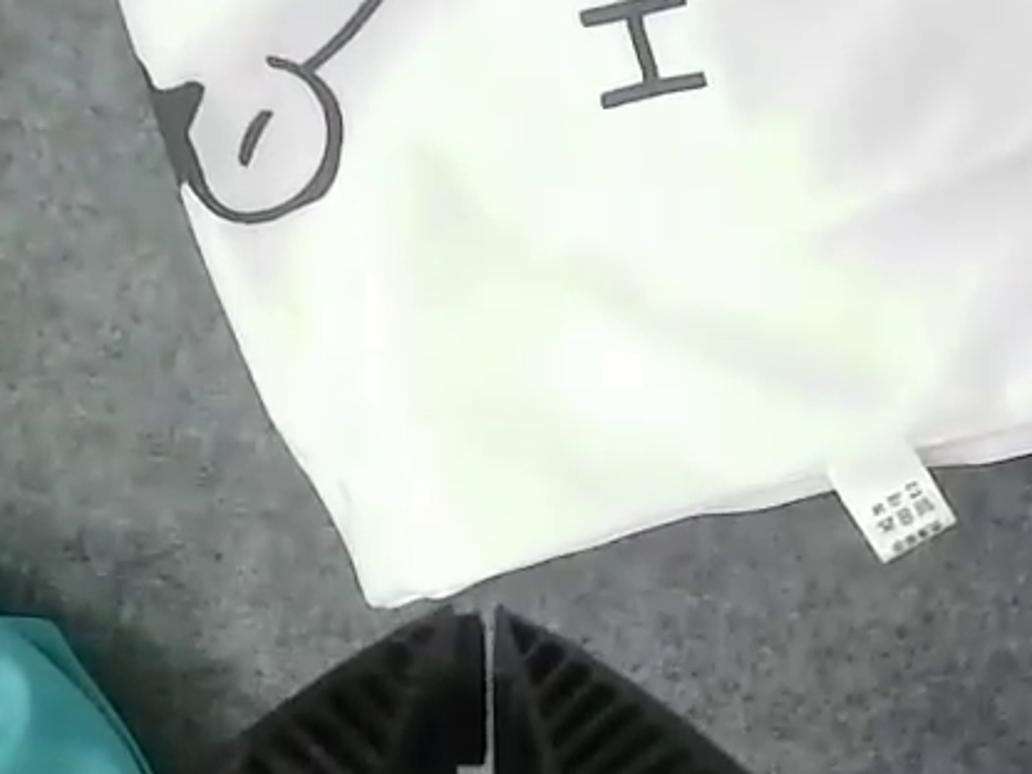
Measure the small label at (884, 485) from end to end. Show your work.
Real size ≈ 1.8 cm
Endpoints: (861, 445), (918, 544)
Size in pixels = √((918 - 861)² + (544 - 445)²) = 114 px
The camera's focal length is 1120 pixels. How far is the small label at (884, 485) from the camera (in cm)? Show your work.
Distance from the camera = focal length × real size / size in pixels = 1120 × 1.8 / 114 = 17.7 cm
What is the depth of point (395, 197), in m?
0.193
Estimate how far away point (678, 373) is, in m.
0.191
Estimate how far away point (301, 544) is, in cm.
22.5
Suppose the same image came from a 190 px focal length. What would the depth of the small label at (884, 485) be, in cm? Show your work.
Distance from the camera = focal length × real size / size in pixels = 190 × 1.8 / 114 = 3.0 cm
